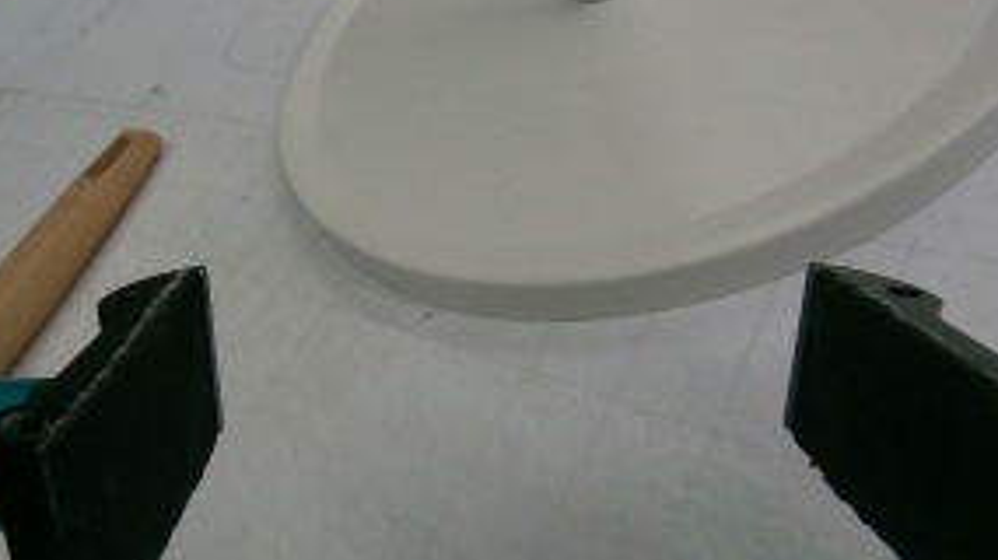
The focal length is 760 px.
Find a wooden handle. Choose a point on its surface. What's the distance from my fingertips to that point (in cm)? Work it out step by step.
Where the fingertips would meet: at (482, 323), depth ≈ 11.2 cm
Wooden handle: at (8, 309), depth ≈ 22.7 cm
Ahead = object depth - fingertip depth = 22.7 - 11.2 = 11.5 cm
Right of the fingertips ≈ -13.3 cm
Down from the fingertips ≈ 0.3 cm
Straight-line distance = √(ahead² + right² + down²) = √(11.5² + (-13.3)² + 0.3²) = 17.6 cm
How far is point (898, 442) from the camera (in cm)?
7.9
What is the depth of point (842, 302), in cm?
8.8
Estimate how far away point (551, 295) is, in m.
0.156
